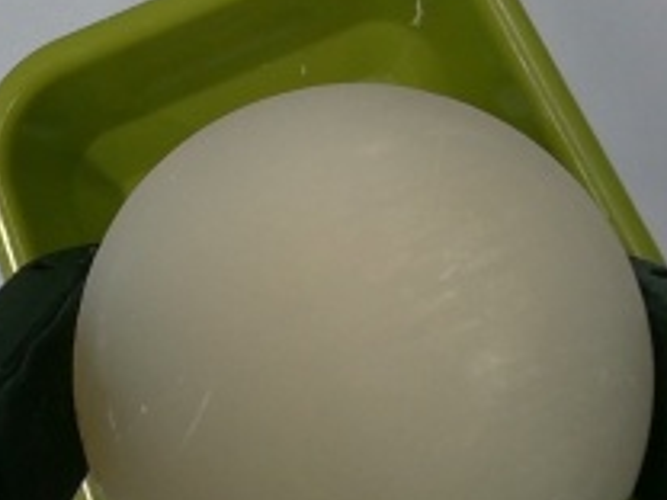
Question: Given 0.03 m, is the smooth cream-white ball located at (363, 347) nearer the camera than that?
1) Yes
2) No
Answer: 2

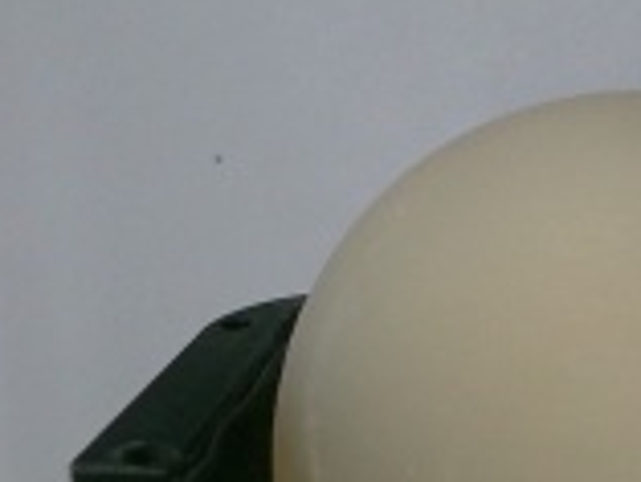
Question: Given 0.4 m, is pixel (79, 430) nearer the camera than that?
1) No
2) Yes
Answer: 2

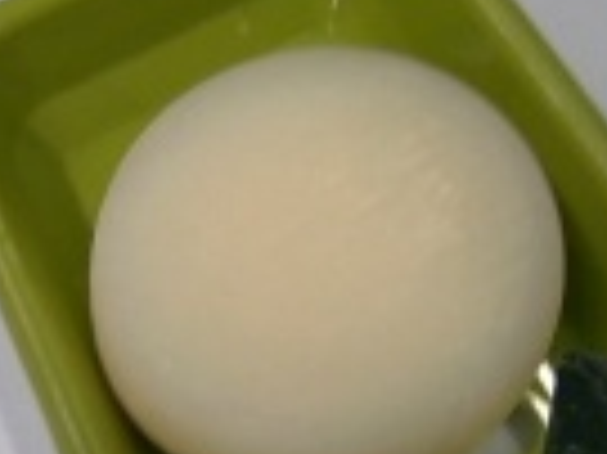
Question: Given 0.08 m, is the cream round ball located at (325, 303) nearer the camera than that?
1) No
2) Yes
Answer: 1

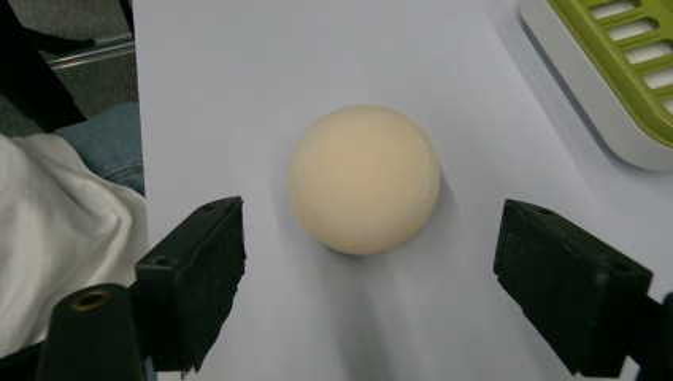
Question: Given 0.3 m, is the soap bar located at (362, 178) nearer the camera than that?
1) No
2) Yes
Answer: 2

